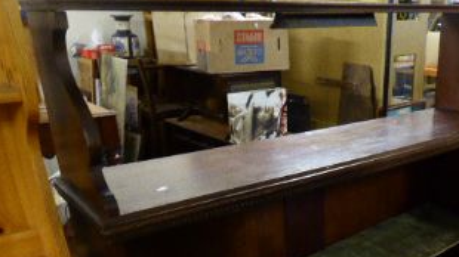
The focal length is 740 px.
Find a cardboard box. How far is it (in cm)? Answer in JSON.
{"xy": [240, 46], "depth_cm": 389.9}
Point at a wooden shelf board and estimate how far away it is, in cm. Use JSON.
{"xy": [219, 5], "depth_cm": 189.7}
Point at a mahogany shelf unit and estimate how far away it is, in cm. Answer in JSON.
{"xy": [279, 232], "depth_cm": 243.5}
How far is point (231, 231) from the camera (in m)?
2.320
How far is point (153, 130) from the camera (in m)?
4.577
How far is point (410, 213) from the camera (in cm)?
282.6
